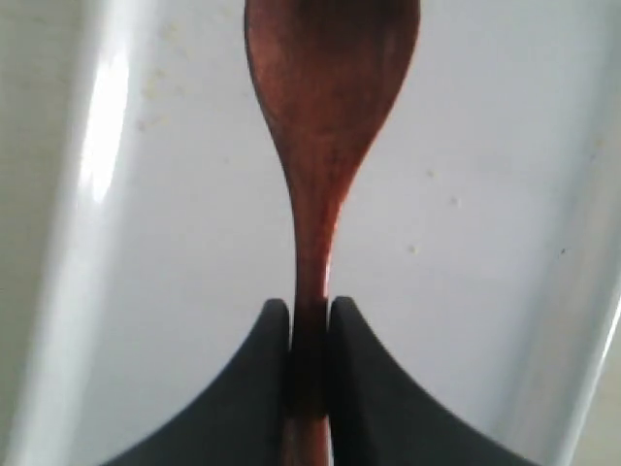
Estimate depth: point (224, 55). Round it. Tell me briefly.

Looks like 17 cm.

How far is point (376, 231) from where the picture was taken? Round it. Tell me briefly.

About 18 cm from the camera.

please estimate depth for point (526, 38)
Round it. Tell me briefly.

Estimated at 17 cm.

